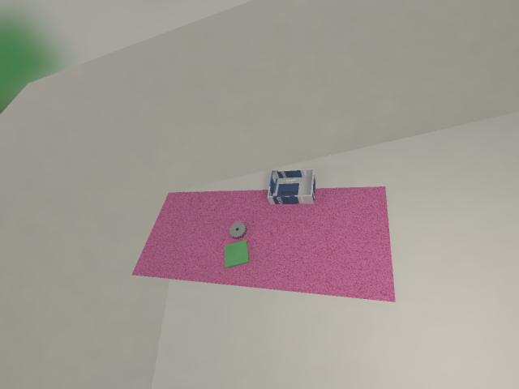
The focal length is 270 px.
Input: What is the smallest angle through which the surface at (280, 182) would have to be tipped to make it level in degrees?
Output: 2 deg
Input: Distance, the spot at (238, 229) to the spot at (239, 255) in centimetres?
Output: 6.6 cm
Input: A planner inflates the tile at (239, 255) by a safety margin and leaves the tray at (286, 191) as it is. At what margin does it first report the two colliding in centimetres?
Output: 10.2 cm
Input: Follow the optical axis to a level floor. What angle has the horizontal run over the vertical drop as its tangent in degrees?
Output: 40 deg
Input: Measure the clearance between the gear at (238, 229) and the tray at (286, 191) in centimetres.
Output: 7.5 cm
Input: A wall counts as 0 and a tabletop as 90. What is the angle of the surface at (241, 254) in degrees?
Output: 90 deg
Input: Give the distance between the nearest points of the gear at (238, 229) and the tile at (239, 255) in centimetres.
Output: 1.0 cm
